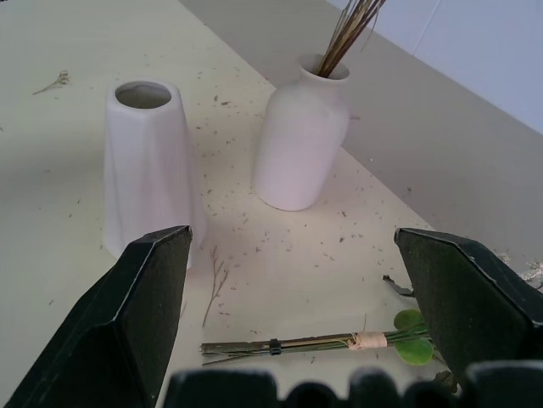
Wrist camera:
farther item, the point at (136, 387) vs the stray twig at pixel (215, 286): The stray twig at pixel (215, 286)
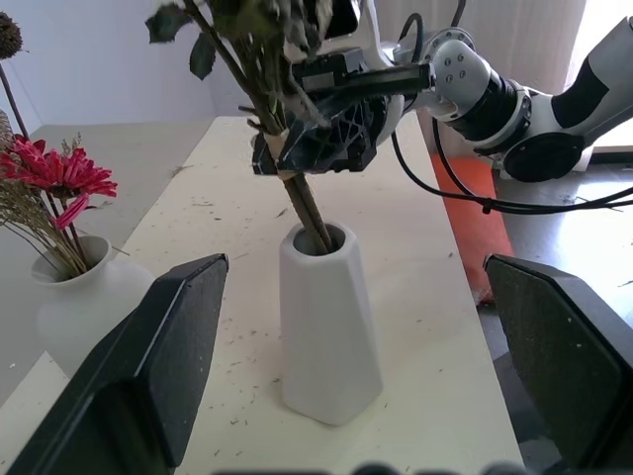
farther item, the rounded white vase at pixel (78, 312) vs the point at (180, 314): The rounded white vase at pixel (78, 312)
